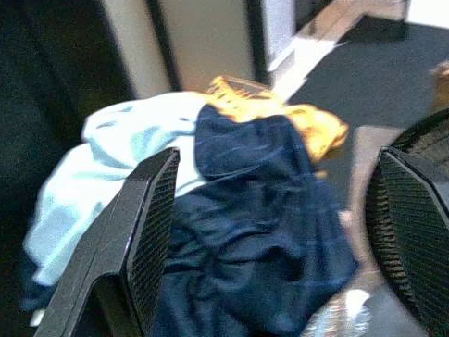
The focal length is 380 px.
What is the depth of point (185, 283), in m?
0.300
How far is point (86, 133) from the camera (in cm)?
37.4
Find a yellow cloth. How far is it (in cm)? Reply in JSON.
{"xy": [242, 100], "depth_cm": 47.7}
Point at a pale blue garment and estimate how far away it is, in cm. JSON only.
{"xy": [126, 132], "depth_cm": 37.2}
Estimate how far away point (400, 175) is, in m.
0.100
